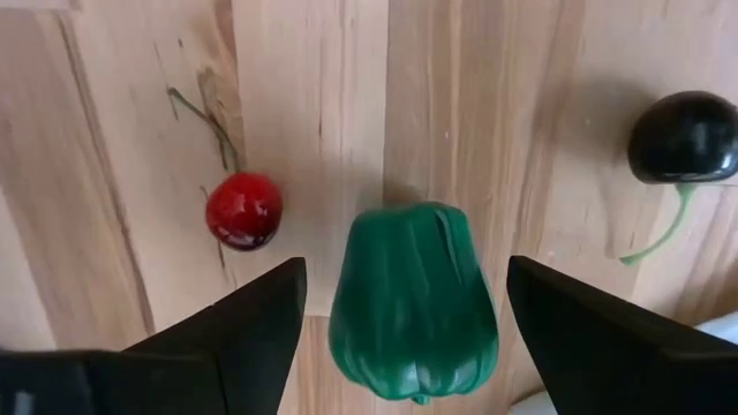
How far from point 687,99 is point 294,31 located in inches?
4.19

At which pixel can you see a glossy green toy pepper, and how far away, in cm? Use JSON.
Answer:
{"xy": [412, 302], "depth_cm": 8.9}

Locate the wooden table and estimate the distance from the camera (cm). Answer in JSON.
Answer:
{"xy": [137, 137], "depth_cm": 12.1}

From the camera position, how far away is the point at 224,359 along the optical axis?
0.200ft

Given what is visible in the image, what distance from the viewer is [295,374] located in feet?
0.501

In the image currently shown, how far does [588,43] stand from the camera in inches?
4.08

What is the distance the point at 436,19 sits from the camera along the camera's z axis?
0.104 metres

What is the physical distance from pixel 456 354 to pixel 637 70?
9.4cm

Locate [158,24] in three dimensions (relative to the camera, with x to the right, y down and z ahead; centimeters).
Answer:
(-6.3, -5.4, 10.8)

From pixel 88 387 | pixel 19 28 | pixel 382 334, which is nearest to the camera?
pixel 88 387

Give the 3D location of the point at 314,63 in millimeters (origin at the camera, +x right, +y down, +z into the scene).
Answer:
(-18, -42, 110)

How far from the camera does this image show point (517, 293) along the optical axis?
99mm

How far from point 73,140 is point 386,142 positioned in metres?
0.103

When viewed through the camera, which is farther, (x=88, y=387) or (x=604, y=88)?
(x=604, y=88)

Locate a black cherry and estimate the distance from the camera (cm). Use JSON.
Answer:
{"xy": [683, 136], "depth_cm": 9.4}

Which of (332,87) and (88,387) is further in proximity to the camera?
(332,87)

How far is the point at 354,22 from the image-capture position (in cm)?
10.5

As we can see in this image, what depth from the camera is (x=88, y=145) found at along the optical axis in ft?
0.402

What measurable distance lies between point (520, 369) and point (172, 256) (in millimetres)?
140

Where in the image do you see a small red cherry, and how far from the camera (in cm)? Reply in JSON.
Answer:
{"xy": [246, 210], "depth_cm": 10.8}

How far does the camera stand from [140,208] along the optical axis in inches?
5.10
